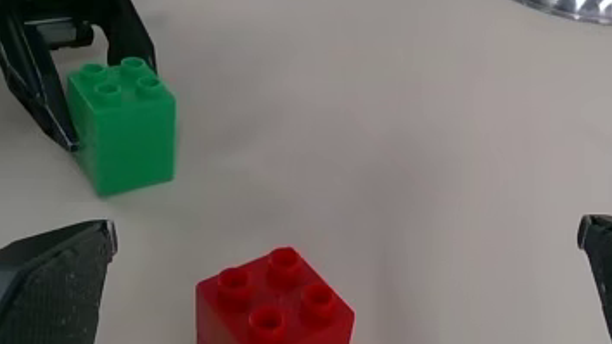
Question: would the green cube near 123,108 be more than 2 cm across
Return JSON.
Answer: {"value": true}

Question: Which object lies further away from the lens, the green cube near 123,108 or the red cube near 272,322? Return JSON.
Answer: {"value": "green cube"}

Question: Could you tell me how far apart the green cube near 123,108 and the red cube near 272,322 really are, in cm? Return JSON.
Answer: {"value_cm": 11.5}

